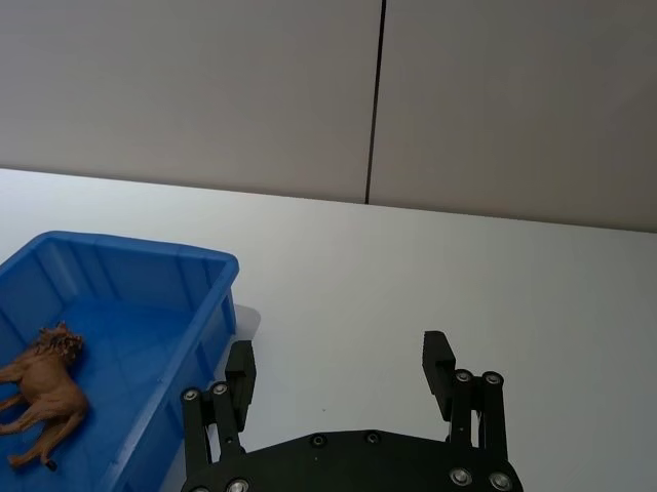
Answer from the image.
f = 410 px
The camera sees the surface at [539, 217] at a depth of 496 millimetres.
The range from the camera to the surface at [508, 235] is 468 millimetres.
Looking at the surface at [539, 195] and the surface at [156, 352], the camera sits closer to the surface at [156, 352].
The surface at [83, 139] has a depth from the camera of 526 millimetres.
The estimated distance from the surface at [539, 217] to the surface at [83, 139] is 591 millimetres.
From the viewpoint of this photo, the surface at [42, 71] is 478 millimetres away.
